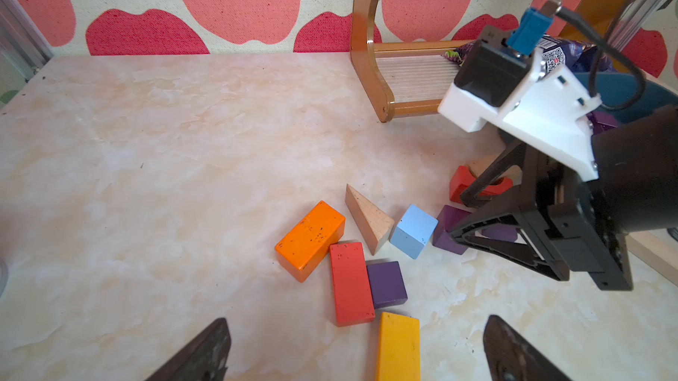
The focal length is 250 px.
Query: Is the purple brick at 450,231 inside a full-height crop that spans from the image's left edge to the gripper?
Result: no
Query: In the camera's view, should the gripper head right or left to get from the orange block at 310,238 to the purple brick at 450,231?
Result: right
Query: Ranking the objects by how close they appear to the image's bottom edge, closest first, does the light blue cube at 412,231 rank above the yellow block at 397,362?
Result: no
